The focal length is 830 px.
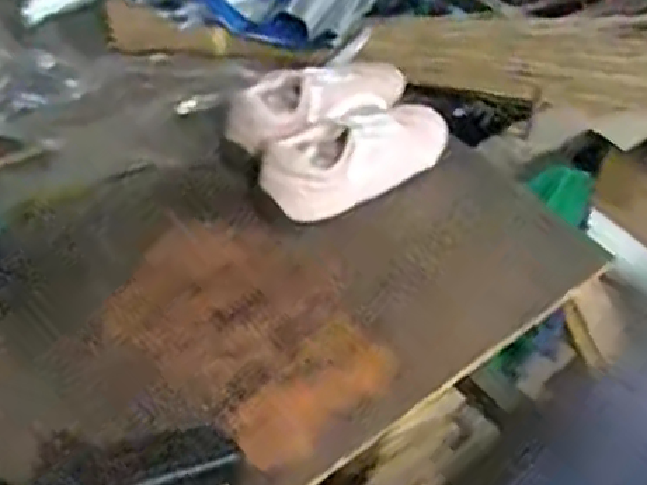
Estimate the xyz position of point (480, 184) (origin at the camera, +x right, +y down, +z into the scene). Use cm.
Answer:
(17.0, -6.3, 89.0)

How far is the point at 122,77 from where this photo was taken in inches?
40.57

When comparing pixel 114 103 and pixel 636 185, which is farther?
pixel 636 185

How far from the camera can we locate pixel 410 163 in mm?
899

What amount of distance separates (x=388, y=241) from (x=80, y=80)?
18.38 inches

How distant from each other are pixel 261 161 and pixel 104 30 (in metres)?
0.38

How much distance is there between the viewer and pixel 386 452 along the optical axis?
3.804 feet

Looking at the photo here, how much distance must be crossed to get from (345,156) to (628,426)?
380 millimetres

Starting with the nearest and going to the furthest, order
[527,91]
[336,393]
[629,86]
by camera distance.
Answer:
[336,393]
[527,91]
[629,86]

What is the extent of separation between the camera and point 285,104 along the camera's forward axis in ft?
2.96

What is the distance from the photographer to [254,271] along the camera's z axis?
0.82m

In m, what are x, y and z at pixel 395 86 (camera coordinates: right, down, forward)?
(0.088, -0.193, 1.020)

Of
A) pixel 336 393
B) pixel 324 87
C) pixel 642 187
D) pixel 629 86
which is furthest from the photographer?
pixel 642 187

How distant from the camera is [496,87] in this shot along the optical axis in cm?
104.6

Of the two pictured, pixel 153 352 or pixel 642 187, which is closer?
pixel 153 352

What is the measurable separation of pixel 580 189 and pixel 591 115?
478 mm

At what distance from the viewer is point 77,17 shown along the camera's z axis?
104.8 centimetres

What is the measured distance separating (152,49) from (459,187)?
43.6cm

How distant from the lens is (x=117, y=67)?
3.387 feet

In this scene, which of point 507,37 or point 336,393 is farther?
point 507,37

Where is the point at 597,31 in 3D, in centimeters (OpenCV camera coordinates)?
(40.4, -31.2, 120.9)

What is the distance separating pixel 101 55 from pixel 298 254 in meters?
0.41

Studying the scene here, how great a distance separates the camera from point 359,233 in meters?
0.85
